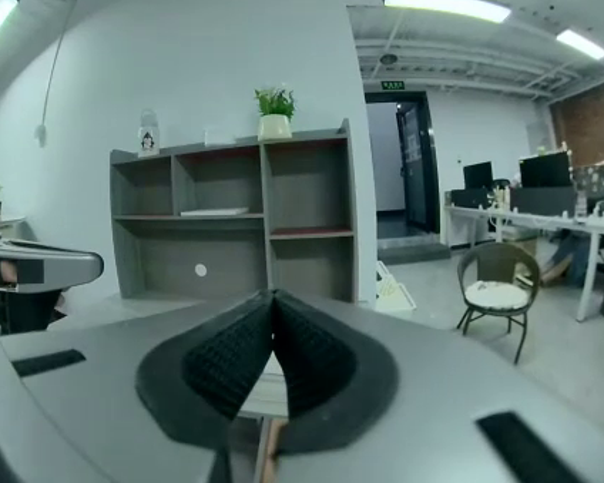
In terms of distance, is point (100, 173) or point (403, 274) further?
point (403, 274)

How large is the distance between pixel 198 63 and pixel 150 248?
74.3 centimetres

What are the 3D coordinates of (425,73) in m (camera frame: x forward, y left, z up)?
(2.201, -1.802, 2.172)

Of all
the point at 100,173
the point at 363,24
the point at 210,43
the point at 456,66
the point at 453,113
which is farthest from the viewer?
the point at 453,113

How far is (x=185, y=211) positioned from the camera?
626 mm

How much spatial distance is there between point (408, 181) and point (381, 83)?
1531mm

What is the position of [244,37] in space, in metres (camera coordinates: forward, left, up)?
(0.538, 0.196, 0.732)

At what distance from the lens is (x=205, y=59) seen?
1.825ft

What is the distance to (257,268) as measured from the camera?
0.708 metres

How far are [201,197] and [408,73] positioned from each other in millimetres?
3158

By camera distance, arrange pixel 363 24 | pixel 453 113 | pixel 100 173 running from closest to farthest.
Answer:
pixel 100 173
pixel 363 24
pixel 453 113

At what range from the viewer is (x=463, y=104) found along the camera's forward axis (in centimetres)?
242.2

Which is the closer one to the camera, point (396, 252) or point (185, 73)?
point (185, 73)

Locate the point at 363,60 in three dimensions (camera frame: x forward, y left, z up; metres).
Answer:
(1.979, -0.830, 2.108)

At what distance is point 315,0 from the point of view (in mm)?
497

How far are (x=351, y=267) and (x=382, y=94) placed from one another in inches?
119.95

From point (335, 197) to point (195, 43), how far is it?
0.807 meters

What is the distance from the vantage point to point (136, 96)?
1.918 ft

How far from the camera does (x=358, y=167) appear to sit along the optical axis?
637mm

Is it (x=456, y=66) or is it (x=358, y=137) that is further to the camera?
(x=456, y=66)

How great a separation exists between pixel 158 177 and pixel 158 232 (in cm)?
20.8

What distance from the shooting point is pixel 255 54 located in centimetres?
55.6

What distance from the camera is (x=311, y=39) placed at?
54.1 cm
